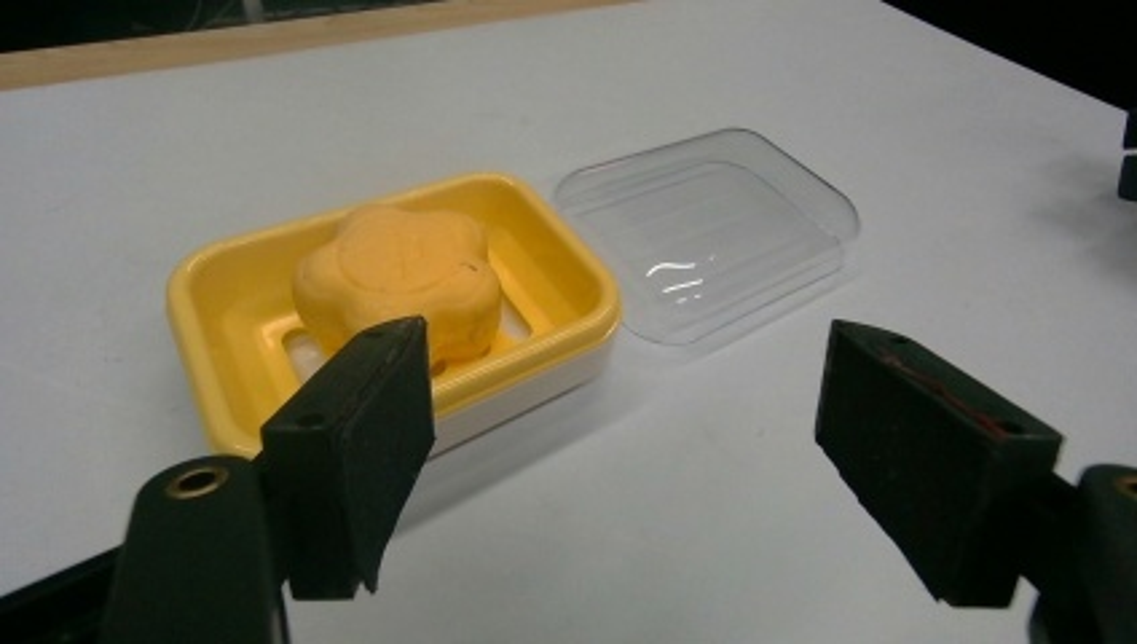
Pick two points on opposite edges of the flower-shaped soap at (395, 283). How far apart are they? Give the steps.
Actual size ~ 6.1 cm
Endpoints: (296, 275), (499, 292)
Size in the image = sqrt((499 - 296)**2 + (292 - 275)**2) = 204 px
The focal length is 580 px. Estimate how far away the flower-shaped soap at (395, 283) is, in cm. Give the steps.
Distance = focal length * actual size / size in the image = 580 * 6.1 / 204 = 17.3 cm
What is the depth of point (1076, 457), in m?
0.22
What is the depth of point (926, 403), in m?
0.07
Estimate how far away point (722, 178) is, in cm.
31.3
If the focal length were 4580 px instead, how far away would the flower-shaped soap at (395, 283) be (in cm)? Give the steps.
Distance = focal length * actual size / size in the image = 4580 * 6.1 / 204 = 137.0 cm
